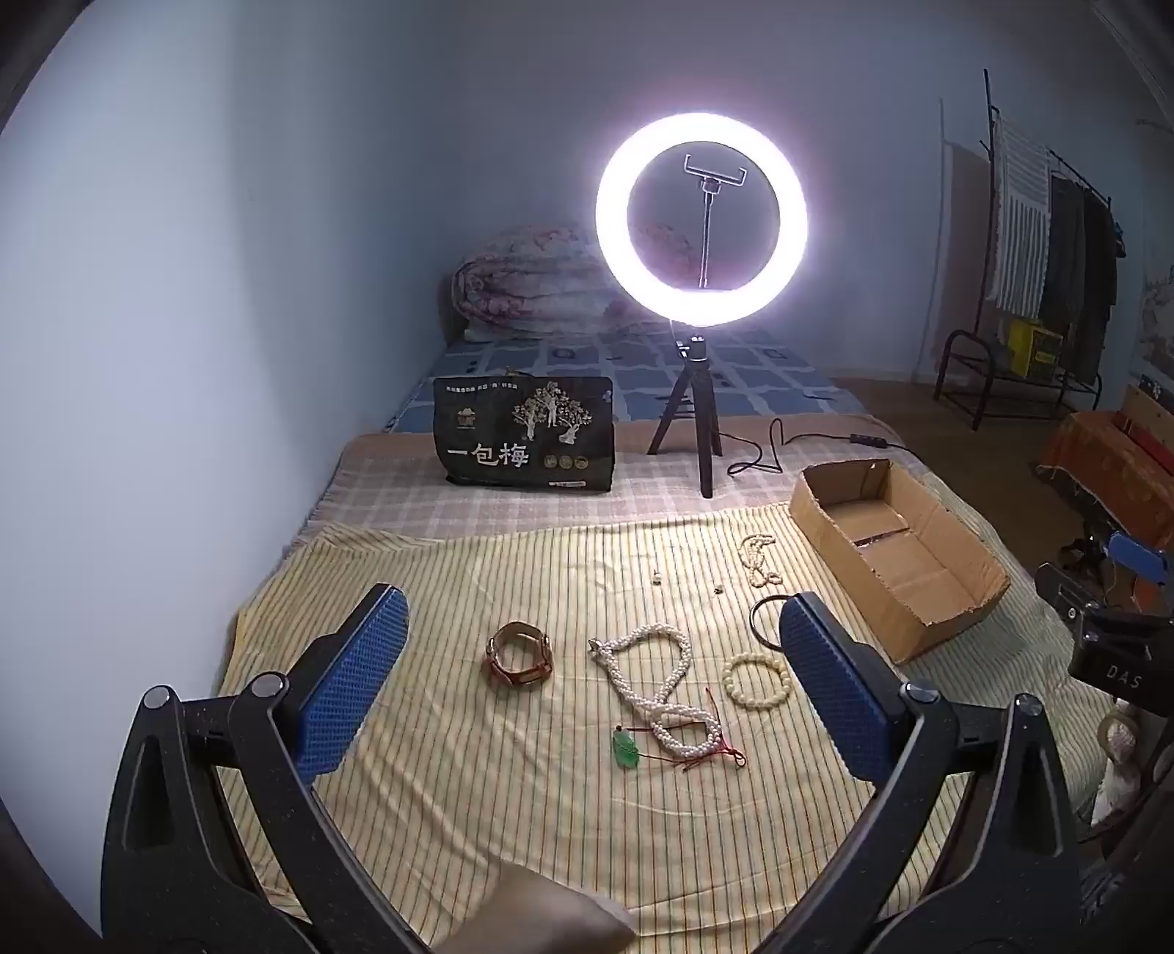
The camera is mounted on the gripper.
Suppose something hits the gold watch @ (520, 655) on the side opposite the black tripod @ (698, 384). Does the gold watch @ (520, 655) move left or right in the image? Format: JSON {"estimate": "right"}
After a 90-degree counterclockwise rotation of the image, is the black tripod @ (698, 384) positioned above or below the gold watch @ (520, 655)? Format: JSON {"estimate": "above"}
